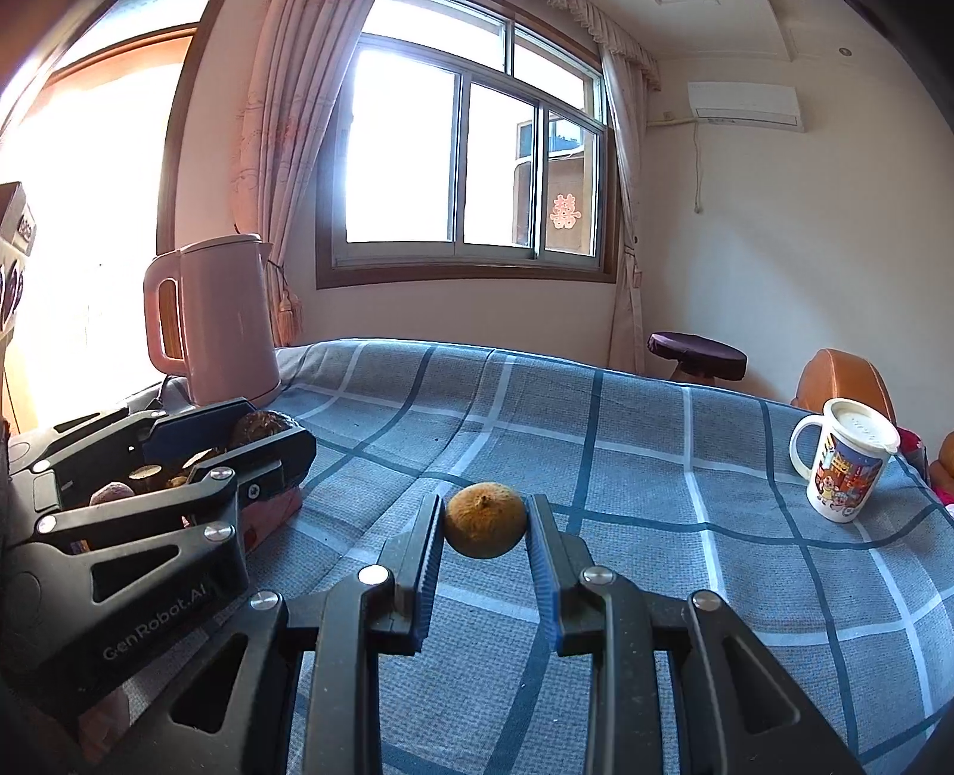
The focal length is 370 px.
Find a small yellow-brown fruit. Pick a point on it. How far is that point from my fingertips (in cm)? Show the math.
Where the fingertips would meet: at (484, 511), depth ~ 12.9 cm
Small yellow-brown fruit: at (485, 520), depth ~ 10.5 cm
Ahead = object depth - fingertip depth = 10.5 - 12.9 = -2.4 cm
Right of the fingertips ~ 0.0 cm
Down from the fingertips ~ -0.4 cm
Distance = sqrt(ahead**2 + right**2 + down**2) = sqrt((-2.4)**2 + 0.0**2 + (-0.4)**2) = 2.4 cm
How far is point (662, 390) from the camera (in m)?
0.37
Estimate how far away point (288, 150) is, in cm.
74.6
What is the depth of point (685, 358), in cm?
171.2
